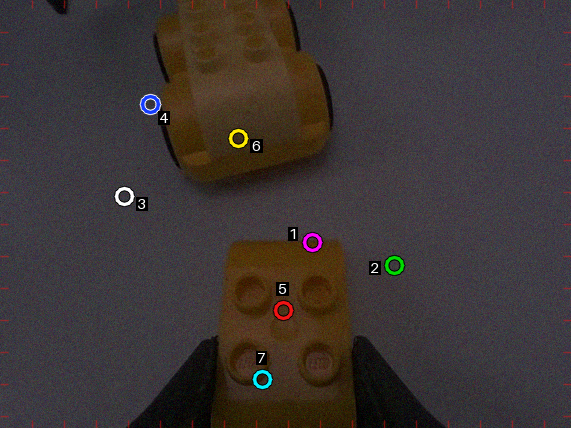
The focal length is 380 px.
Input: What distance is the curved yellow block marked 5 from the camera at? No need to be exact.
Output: about 9 cm
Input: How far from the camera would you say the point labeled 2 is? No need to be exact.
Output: about 12 cm
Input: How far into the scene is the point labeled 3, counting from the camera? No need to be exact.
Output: about 15 cm
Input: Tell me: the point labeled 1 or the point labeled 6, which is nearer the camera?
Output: the point labeled 1
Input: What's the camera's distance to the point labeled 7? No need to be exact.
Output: about 8 cm
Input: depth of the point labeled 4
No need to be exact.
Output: about 18 cm
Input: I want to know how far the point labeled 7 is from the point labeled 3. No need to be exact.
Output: about 10 cm
